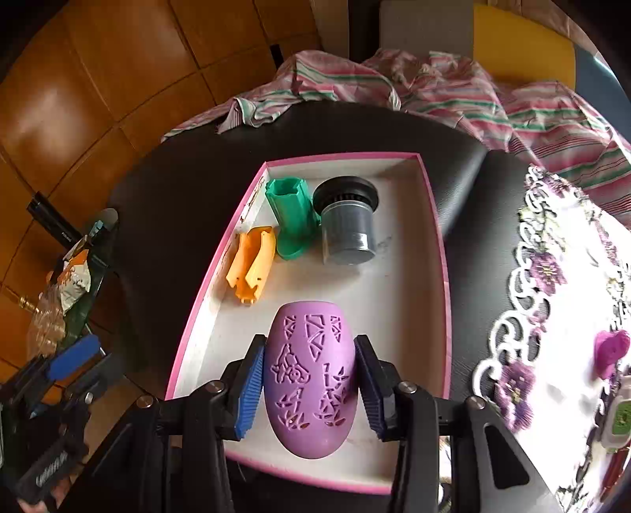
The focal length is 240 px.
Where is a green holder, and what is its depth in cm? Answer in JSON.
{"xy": [288, 195], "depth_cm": 18.9}
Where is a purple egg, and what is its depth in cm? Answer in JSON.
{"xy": [310, 383], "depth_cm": 9.3}
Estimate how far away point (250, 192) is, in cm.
25.8
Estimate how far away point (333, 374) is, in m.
0.095
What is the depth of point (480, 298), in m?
0.166
